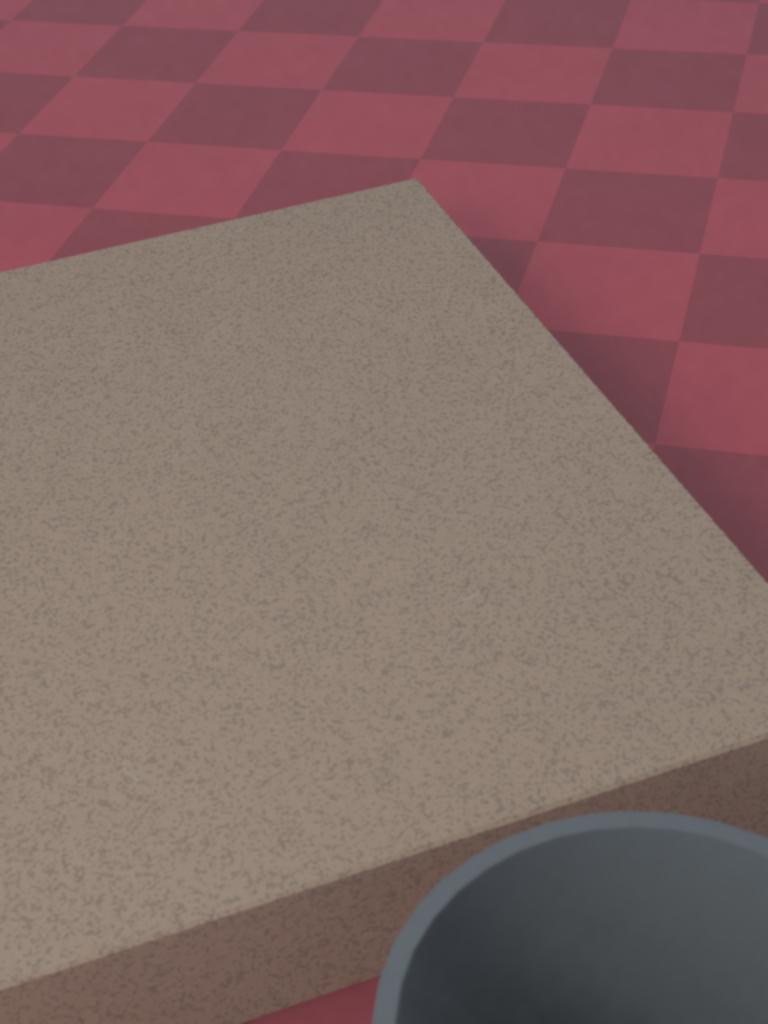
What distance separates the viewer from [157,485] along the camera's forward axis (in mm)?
392

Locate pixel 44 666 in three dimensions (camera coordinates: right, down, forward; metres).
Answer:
(-0.070, 0.032, 0.345)

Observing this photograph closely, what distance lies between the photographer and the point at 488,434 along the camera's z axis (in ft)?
1.311

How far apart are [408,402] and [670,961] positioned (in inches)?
7.56

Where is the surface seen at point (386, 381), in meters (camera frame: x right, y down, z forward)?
(0.001, -0.033, 0.420)

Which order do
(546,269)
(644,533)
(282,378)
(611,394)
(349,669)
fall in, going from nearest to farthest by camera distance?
(349,669) < (644,533) < (282,378) < (611,394) < (546,269)

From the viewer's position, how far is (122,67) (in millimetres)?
668

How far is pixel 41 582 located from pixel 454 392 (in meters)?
0.114

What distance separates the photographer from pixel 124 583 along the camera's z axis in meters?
0.364

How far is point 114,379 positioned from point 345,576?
103mm

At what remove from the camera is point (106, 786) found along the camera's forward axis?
31.7 centimetres

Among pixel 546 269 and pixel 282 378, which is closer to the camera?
pixel 282 378

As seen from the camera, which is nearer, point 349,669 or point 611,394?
point 349,669

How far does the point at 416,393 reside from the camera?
415mm

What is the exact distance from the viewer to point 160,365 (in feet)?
1.419

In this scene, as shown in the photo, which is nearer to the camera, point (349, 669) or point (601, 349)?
point (349, 669)

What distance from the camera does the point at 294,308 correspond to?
1.479ft

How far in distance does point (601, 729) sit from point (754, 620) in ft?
0.147

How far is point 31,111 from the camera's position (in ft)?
2.101

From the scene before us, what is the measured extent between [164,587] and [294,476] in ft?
0.152

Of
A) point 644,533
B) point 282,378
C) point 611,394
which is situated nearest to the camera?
point 644,533

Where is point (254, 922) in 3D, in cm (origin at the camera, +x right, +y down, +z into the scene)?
(-2.3, 7.3, 29.6)

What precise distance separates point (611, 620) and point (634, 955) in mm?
106
